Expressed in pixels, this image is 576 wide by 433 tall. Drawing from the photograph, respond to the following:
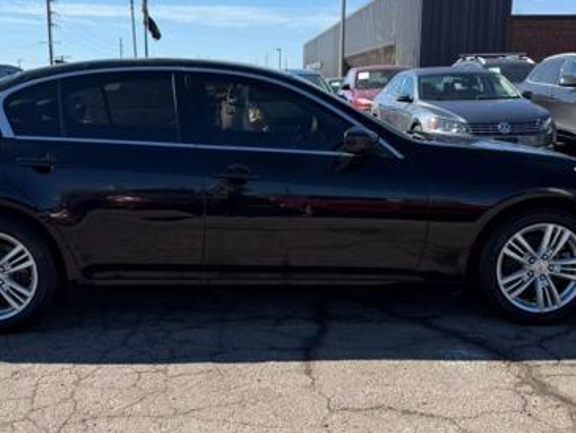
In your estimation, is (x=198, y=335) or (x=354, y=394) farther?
(x=198, y=335)

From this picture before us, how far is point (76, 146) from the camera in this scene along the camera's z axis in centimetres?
407

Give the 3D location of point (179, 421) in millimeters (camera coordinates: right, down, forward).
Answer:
(-497, 931, 3177)

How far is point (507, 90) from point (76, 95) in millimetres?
8444

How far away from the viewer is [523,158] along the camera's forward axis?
175 inches

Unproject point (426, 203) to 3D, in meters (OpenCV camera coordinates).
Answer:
(0.82, -0.08, 4.27)

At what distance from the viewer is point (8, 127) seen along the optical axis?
408 centimetres

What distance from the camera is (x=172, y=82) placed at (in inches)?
168

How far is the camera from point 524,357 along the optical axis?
3.98m

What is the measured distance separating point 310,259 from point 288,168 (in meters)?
0.56

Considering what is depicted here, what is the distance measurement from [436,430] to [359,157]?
5.56ft

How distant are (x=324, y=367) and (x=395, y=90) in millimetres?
8991

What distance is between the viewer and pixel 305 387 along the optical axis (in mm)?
3526

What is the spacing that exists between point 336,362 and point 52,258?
1.78m

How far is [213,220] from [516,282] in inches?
74.6

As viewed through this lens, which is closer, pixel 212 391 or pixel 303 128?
pixel 212 391

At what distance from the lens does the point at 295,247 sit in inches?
165

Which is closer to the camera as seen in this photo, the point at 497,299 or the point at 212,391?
the point at 212,391

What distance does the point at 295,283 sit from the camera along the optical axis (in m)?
4.29

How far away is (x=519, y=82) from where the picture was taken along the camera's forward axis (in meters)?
15.9

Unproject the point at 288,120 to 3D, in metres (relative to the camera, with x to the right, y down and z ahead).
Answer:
(0.00, -0.58, 4.26)
